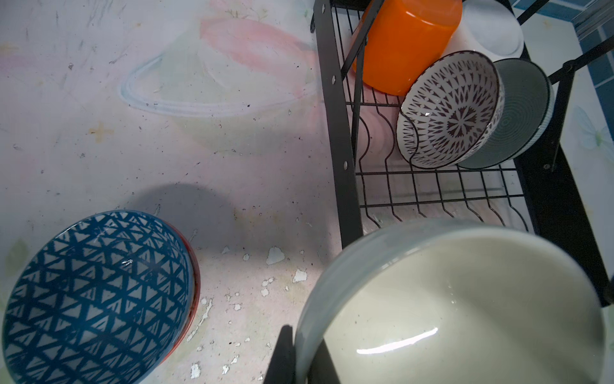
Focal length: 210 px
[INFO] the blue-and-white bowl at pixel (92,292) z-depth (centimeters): 18.0
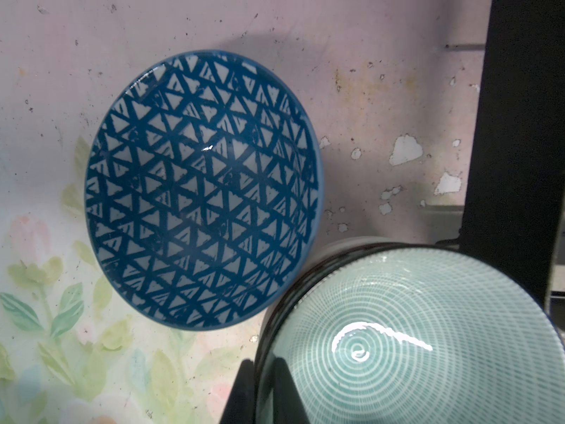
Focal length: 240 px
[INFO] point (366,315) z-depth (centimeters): 11.8
